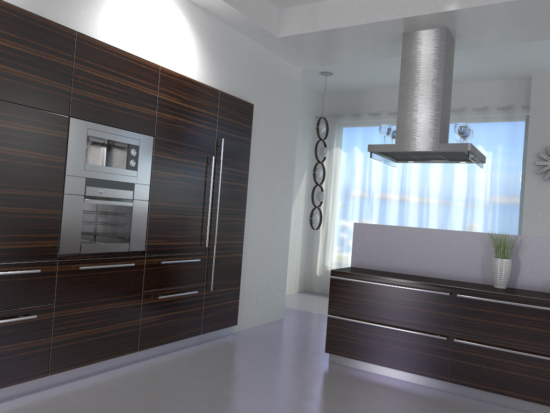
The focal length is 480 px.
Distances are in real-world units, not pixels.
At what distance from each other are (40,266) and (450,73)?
403cm

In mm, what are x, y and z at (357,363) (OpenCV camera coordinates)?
(740, 1410, 4275)

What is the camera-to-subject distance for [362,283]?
4.23 m

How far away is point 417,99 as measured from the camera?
4592 mm

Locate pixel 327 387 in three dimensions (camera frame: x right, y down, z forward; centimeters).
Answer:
(41, 142, 374)

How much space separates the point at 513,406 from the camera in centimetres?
361

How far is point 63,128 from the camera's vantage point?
3.27 m

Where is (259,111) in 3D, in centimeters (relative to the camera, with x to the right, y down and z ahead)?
(-17, -107, 539)

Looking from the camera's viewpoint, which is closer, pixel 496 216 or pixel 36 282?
pixel 36 282

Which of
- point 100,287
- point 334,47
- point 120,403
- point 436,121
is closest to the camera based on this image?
point 120,403

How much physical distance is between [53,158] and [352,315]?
275 centimetres

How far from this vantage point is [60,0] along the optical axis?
3271mm

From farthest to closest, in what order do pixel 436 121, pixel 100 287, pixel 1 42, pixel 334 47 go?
pixel 334 47
pixel 436 121
pixel 100 287
pixel 1 42

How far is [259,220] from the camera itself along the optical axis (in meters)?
5.51

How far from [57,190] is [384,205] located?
5501 mm

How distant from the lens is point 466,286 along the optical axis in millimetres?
3904

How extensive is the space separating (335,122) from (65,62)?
5570mm

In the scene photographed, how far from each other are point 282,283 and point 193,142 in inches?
95.3

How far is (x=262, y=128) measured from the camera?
215 inches

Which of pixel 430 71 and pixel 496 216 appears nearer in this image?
pixel 430 71

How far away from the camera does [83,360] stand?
3518 mm

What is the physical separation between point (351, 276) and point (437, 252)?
0.83 meters

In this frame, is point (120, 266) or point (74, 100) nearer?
point (74, 100)
